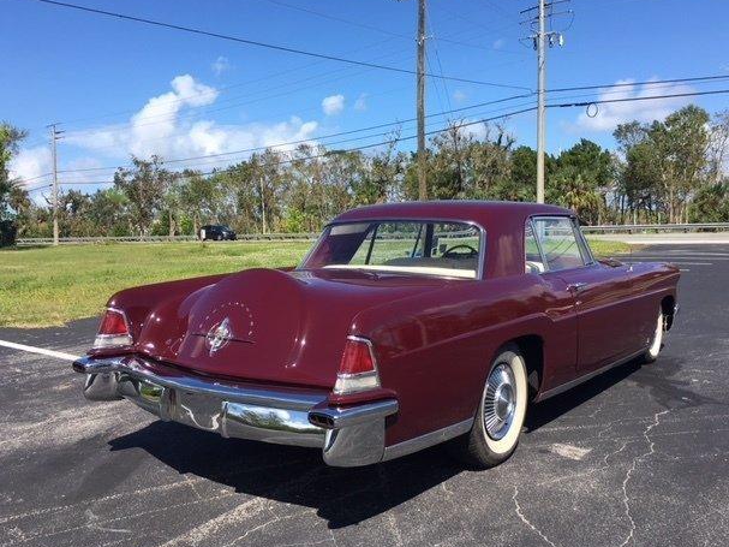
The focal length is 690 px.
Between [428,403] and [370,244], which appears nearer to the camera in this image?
[428,403]

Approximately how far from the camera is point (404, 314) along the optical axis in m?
3.26

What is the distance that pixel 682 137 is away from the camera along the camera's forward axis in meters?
54.5

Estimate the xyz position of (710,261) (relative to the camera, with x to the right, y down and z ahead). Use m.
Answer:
(9.45, -0.33, 18.76)

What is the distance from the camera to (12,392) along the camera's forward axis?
19.2 feet

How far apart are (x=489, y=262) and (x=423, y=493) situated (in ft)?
4.59

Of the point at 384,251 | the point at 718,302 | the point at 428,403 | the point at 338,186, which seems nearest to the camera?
the point at 428,403

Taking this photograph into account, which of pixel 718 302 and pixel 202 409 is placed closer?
pixel 202 409

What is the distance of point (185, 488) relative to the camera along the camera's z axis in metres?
3.73

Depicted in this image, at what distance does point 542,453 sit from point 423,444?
1.20 meters

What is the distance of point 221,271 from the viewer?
20.1 m

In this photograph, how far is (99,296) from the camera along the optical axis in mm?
13121

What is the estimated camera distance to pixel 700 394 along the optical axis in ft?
17.7

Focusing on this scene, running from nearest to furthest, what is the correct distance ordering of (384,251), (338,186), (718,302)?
(384,251)
(718,302)
(338,186)

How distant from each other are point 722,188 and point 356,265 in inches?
2257

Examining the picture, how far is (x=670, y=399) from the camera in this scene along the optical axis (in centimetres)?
529

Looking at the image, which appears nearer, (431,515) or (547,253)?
(431,515)

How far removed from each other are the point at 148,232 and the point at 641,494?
8002cm

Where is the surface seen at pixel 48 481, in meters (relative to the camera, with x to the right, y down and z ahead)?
(-1.77, 1.17, 3.85)

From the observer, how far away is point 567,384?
14.9 feet

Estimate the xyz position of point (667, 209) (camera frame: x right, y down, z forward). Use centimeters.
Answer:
(2634, -554, 5976)

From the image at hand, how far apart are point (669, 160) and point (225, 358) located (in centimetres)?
5915

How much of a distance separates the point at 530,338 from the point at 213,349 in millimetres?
1891
